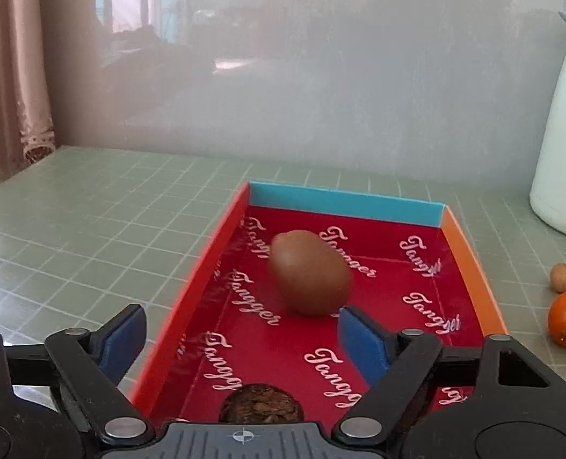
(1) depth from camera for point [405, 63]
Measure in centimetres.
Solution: Around 47.0 cm.
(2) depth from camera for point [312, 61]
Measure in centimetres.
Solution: Around 49.4 cm.
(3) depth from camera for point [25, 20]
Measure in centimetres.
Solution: Around 46.3 cm.
